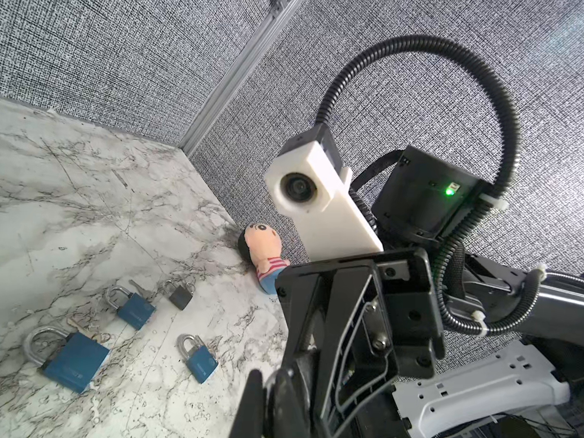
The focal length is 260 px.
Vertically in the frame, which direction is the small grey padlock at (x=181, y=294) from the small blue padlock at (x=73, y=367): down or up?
Up.
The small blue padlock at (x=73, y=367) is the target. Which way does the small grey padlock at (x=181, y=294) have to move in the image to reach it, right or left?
Left.
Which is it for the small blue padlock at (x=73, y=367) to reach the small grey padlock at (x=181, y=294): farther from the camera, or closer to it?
Farther.
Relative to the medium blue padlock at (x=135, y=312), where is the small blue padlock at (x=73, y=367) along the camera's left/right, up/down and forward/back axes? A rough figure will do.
Left by 2 cm / down by 3 cm / back by 8 cm.
